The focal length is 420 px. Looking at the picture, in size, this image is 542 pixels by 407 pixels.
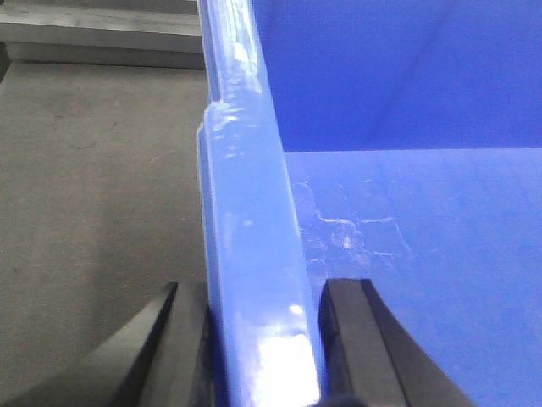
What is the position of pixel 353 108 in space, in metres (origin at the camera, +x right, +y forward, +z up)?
(0.066, 0.300, 0.055)

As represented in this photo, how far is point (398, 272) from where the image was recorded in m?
0.296

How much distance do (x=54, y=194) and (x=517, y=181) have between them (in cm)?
57.4

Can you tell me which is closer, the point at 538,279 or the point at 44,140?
the point at 538,279

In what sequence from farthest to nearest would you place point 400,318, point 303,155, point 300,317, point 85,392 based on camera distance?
point 303,155, point 400,318, point 300,317, point 85,392

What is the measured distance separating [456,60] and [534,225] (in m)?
0.156

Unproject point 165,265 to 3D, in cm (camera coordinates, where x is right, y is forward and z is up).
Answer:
(-12.6, 55.5, -10.7)

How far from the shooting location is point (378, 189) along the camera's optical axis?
32.9 centimetres

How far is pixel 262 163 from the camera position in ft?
0.366

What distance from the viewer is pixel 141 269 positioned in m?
0.549

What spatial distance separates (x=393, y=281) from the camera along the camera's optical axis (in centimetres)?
29.0

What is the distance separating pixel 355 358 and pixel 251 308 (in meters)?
0.022

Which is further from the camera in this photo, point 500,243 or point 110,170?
point 110,170

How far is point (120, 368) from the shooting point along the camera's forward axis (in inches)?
2.75

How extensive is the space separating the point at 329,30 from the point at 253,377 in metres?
0.206

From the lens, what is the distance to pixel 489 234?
322 mm

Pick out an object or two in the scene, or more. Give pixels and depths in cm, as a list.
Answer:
- belt [94,187]: 63.1 cm
- blue bin [406,255]: 30.4 cm

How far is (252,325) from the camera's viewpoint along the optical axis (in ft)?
0.279
